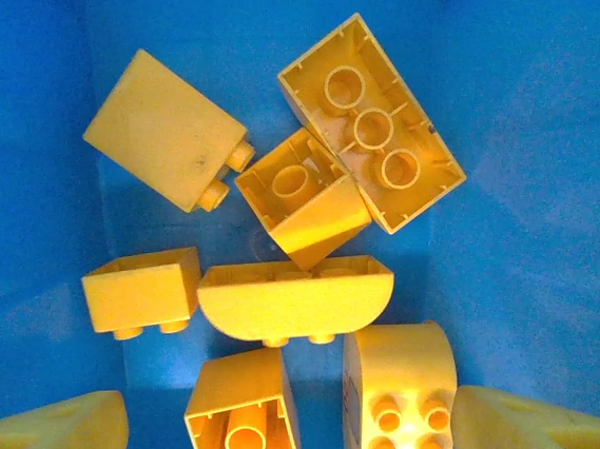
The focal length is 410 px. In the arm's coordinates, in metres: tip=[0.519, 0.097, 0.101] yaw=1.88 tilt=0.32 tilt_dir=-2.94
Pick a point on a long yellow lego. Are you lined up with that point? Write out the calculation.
Long yellow lego: at (270, 303)
Going straight down, the gripper lands at: (283, 346)
Offset right in the image ≈ -0.004 m
Offset up in the image ≈ 0.015 m
Image right, in the arm's axes = (cos(yaw), sin(yaw)) = (cos(1.88), sin(1.88)) = (-0.304, 0.953)
Image up, in the arm's axes = (-sin(yaw), cos(yaw)) = (-0.953, -0.304)
Move = offset right · image right + offset up · image up = -0.004 · (-0.304, 0.953) + 0.015 · (-0.953, -0.304) = (-0.013, -0.008) m
New position = tip + move = (0.519, 0.097) + (-0.013, -0.008) = (0.506, 0.089) m
Length of the move = √((-0.013)² + (-0.008)²) = 0.015 m
Lined up (within 0.02 m)? 0.015 < 0.02, so yes
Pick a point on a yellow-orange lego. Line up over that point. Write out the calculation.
Yellow-orange lego: at (345, 90)
Going straight down, the gripper lands at: (283, 346)
Offset right in the image ≈ 0.022 m
Offset up in the image ≈ 0.083 m
Image right, in the arm's axes = (cos(yaw), sin(yaw)) = (cos(1.88), sin(1.88)) = (-0.304, 0.953)
Image up, in the arm's axes = (-sin(yaw), cos(yaw)) = (-0.953, -0.304)
Move = offset right · image right + offset up · image up = 0.022 · (-0.304, 0.953) + 0.083 · (-0.953, -0.304) = (-0.086, -0.004) m
New position = tip + move = (0.519, 0.097) + (-0.086, -0.004) = (0.433, 0.093) m
Length of the move = √((-0.086)² + (-0.004)²) = 0.086 m
Lined up to begin with (within 0.02 m)? 0.086 ≥ 0.02, so no
